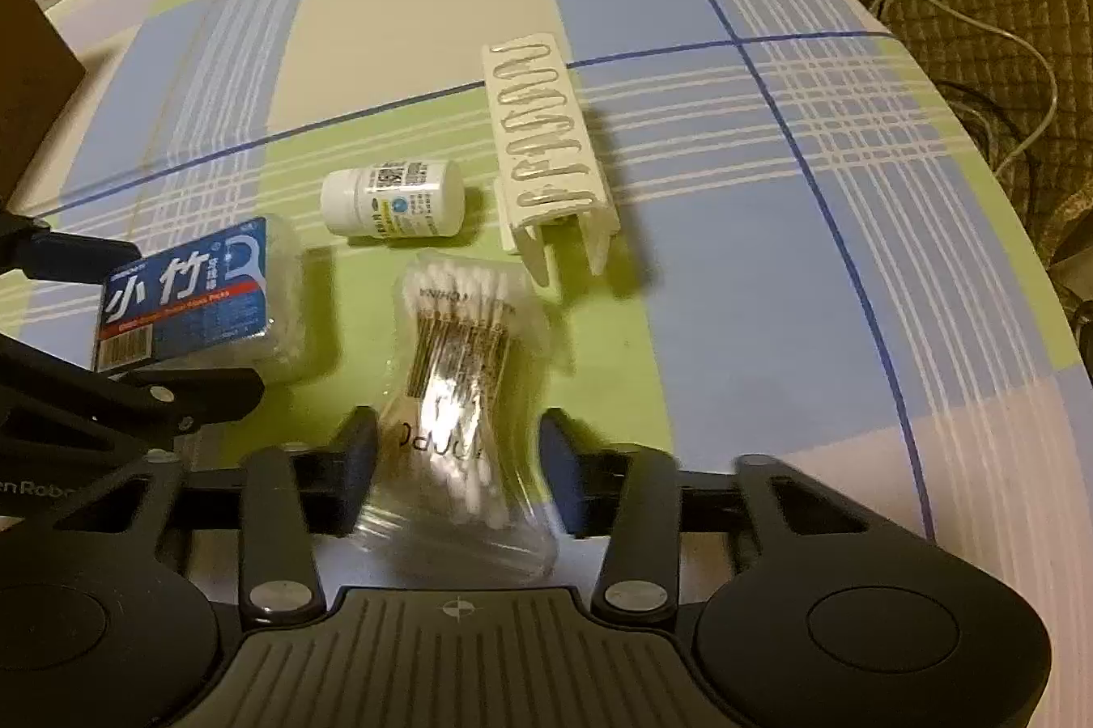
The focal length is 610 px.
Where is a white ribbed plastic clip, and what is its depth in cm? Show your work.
Position in the image: (550, 179)
Edges: (499, 172), (592, 147)
Size in pixels = sqrt((592 - 499)**2 + (172 - 147)**2) = 96 px
Real size ~ 2.8 cm
Depth = focal length * real size / size in pixels = 610 * 2.8 / 96 = 17.8 cm
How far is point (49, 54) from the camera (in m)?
0.33
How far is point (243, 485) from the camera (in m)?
0.08
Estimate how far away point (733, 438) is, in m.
0.16
